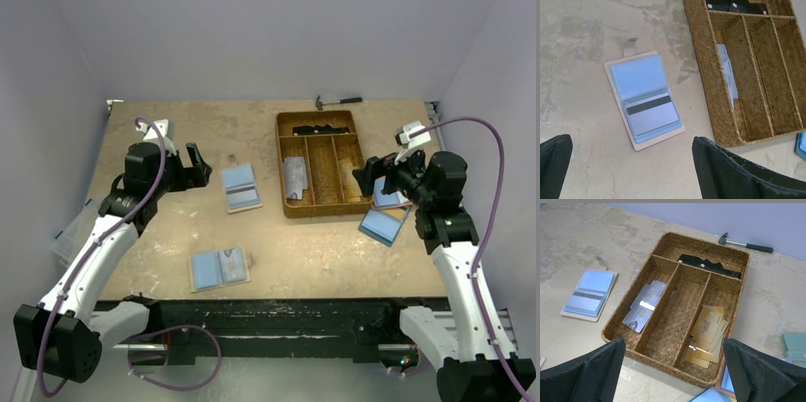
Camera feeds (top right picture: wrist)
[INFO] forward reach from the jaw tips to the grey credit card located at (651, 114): 6 in
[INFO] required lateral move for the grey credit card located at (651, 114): right
